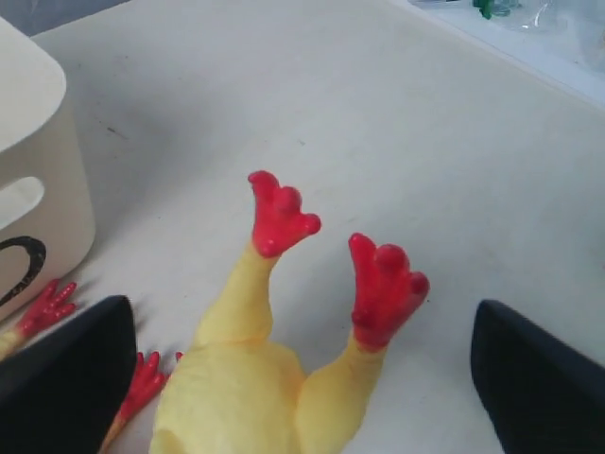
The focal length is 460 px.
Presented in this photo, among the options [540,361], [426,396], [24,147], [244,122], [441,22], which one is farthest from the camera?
[441,22]

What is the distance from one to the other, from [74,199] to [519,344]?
0.281 m

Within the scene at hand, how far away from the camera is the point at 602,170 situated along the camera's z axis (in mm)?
515

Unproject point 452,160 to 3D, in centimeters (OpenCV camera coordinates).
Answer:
(15.9, -4.7, 49.2)

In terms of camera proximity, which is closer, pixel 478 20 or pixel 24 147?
pixel 24 147

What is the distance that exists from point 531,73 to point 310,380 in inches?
22.67

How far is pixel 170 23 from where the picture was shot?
58.1cm

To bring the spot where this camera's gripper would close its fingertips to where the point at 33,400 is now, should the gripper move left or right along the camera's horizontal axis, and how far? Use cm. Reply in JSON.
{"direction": "left", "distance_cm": 4.6}

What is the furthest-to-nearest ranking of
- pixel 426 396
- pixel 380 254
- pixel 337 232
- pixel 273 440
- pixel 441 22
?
pixel 441 22, pixel 337 232, pixel 426 396, pixel 273 440, pixel 380 254

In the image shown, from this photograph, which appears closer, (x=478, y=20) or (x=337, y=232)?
(x=337, y=232)

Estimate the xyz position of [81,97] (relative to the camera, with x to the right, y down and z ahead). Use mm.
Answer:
(-220, -108, 472)

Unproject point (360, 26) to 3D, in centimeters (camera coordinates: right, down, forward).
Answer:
(8.2, -24.7, 64.4)

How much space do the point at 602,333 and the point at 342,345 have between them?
0.218 metres

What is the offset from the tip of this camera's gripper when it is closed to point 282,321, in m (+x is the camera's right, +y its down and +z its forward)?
(-0.016, 0.055, 0.230)

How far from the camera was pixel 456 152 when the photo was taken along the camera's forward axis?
0.501 m

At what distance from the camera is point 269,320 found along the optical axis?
0.214 meters

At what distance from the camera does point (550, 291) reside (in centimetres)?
40.2

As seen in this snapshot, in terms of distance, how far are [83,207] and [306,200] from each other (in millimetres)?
189

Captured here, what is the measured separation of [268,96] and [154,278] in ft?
0.819

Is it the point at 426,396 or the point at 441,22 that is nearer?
the point at 426,396

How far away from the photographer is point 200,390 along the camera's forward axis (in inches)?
7.53

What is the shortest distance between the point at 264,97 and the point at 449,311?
0.293 m

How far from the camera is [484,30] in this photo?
0.671 meters

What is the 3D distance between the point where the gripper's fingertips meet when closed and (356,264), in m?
0.032

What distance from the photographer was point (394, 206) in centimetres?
43.9

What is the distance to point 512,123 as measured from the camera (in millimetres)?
549

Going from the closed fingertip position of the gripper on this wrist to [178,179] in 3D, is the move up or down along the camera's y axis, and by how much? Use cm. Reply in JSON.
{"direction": "up", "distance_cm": 5.5}
